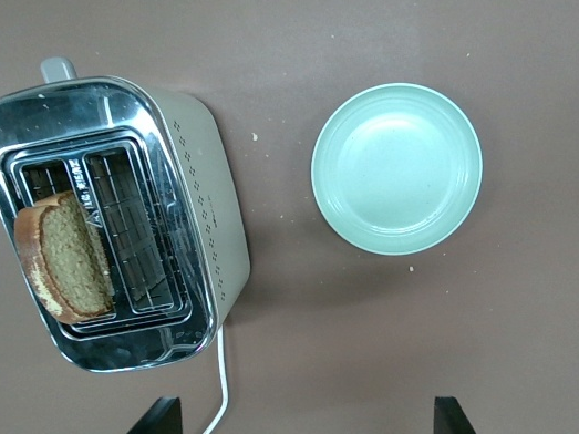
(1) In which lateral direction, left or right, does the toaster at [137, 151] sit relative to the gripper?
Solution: Left.
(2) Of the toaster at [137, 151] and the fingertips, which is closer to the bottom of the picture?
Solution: The fingertips.
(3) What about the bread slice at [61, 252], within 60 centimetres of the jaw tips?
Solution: Yes.
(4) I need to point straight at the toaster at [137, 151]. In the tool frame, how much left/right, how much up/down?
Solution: 14.7 centimetres to the left, 12.0 centimetres up.
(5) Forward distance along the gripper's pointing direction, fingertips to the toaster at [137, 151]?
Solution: ~18.3 centimetres.
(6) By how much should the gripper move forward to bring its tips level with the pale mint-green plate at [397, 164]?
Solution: ~36.5 centimetres.
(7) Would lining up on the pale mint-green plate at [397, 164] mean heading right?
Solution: Yes.
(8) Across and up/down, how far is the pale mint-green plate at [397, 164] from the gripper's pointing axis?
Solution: 8.3 centimetres to the right, 12.6 centimetres up.
